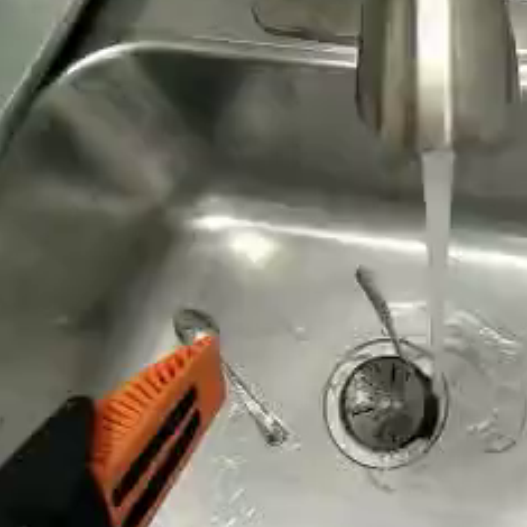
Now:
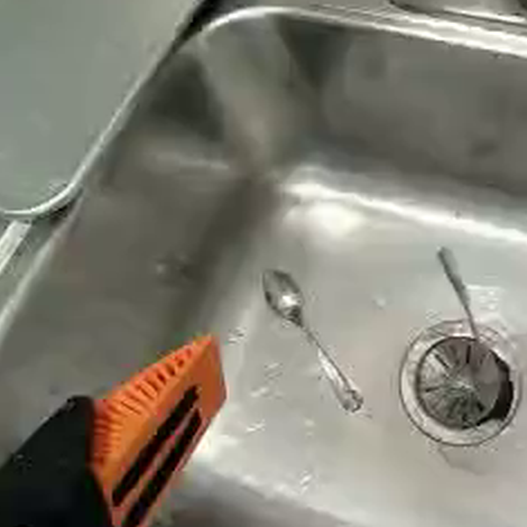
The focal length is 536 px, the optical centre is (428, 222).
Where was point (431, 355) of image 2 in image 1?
[356, 378]
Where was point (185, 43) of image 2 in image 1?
[45, 88]
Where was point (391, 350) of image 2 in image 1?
[314, 378]
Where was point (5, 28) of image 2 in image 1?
out of view
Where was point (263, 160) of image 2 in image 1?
[161, 195]
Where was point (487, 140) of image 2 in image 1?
[385, 157]
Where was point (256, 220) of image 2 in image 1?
[160, 258]
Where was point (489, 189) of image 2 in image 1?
[399, 204]
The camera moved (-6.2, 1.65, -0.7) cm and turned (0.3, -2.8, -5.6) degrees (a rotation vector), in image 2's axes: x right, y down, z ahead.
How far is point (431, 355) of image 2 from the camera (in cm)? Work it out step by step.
In image 1: (356, 378)
Lens distortion: small
With the camera's turn undone = (356, 378) rotated by (-0.3, 2.8, 5.6) degrees = (367, 374)
Parallax in x = 367 - 431 = -64 px
Pixels from centre = 367 - 428 = -61 px
Depth = (focal length · move right - pixels from centre · move ahead) / parallax = (536 · (-6.2) - (-61) · (-0.7)) / (-64) = (-3323.2 - 42.7) / (-64) = -3365.9 / (-64) = 52.6 cm
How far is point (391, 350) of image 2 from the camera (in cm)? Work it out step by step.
In image 1: (314, 378)
Lens distortion: small
With the camera's turn undone = (314, 378) rotated by (-0.3, 2.8, 5.6) degrees = (326, 369)
Parallax in x = 326 - 391 = -65 px
Pixels from centre = 326 - 428 = -102 px
Depth = (focal length · move right - pixels from centre · move ahead) / parallax = (536 · (-6.2) - (-102) · (-0.7)) / (-65) = (-3323.2 - 71.4) / (-65) = -3394.6 / (-65) = 52.2 cm
